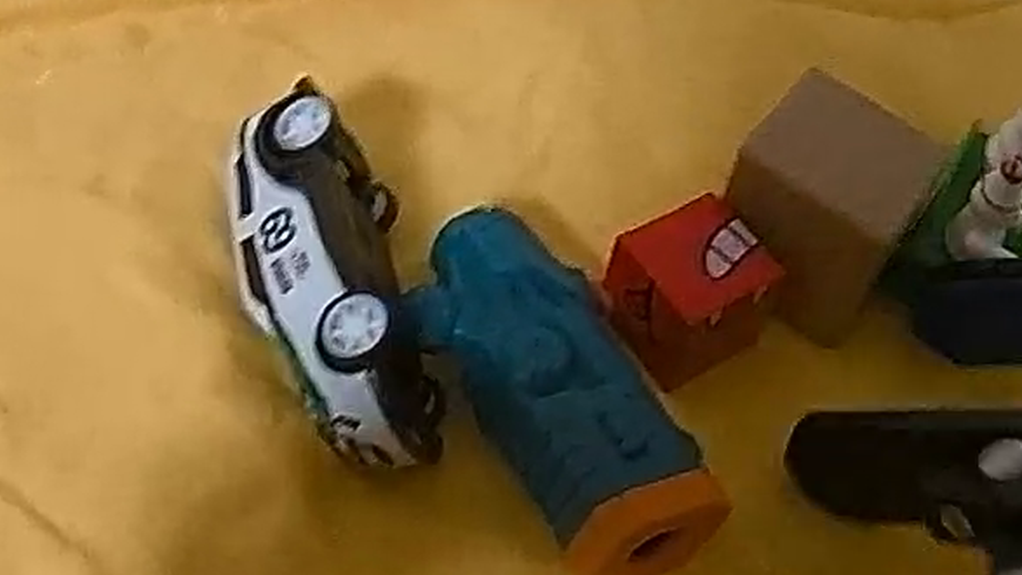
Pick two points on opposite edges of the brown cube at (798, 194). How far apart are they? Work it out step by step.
Actual size ≈ 2.9 cm
Edge pixels: (735, 156), (894, 251)
Size in the image = √((894 − 735)² + (251 − 156)²) = 185 px
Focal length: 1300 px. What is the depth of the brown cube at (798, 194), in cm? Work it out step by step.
Distance from the camera = focal length × actual size / size in the image = 1300 × 2.9 / 185 = 20.4 cm
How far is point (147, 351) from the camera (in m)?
0.198
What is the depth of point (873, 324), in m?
0.213
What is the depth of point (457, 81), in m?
0.232
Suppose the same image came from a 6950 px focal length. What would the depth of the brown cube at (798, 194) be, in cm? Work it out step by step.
Distance from the camera = focal length × actual size / size in the image = 6950 × 2.9 / 185 = 108.9 cm
